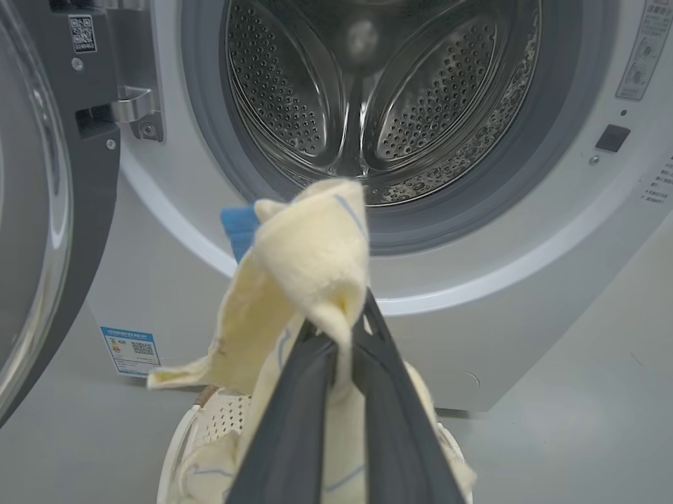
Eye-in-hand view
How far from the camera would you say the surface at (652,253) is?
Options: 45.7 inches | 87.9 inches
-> 45.7 inches
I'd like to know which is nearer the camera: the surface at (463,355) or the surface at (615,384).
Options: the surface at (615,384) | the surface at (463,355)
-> the surface at (463,355)
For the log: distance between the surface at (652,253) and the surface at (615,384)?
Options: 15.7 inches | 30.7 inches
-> 30.7 inches
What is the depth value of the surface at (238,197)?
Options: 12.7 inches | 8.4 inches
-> 12.7 inches
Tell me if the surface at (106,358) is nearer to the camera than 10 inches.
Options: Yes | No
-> No
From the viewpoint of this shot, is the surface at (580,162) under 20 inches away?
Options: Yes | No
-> Yes
